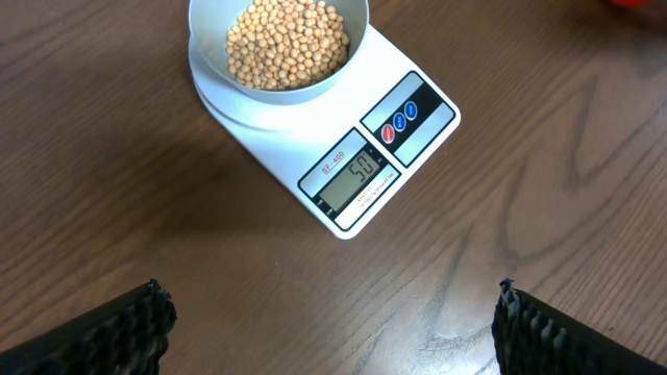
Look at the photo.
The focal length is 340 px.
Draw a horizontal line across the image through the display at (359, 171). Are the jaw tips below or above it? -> Below
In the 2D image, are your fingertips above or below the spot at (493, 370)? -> Above
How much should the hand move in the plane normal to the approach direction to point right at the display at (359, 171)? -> Right by 1.8 centimetres, down by 3.6 centimetres
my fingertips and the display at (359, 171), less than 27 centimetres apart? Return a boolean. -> True
